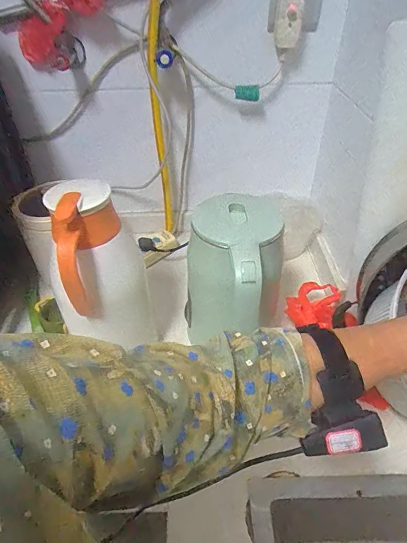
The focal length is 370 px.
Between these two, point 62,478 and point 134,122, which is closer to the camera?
point 62,478

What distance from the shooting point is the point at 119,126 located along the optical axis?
821 mm

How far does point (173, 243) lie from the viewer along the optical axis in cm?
83.4

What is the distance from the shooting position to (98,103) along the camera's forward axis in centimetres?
73.4

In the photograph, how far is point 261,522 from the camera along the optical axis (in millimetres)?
467

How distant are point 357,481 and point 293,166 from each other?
60.4 centimetres

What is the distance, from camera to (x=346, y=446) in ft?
1.037

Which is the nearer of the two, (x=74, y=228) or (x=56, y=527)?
(x=56, y=527)

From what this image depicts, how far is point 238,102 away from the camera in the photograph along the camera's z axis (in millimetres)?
717

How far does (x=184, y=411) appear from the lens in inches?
9.41

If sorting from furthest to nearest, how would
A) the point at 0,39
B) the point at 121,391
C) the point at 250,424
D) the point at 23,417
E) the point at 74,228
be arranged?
the point at 0,39 → the point at 74,228 → the point at 250,424 → the point at 121,391 → the point at 23,417

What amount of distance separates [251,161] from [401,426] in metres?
0.574

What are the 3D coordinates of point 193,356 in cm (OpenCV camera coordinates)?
(-0.7, 6.2, 27.1)

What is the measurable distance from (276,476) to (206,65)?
2.201 ft

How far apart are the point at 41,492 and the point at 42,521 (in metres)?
0.012

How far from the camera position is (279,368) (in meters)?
0.291

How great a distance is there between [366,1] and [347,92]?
14.5 cm

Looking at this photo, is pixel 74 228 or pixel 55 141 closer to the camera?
pixel 74 228

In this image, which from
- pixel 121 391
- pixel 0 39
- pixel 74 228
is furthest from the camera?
pixel 0 39

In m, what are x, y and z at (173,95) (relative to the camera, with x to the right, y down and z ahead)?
(-0.054, -0.322, 0.676)

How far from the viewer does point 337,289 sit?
0.677 meters

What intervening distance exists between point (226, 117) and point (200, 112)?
58 millimetres

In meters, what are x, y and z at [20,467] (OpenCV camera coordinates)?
(-0.074, 0.079, 0.151)
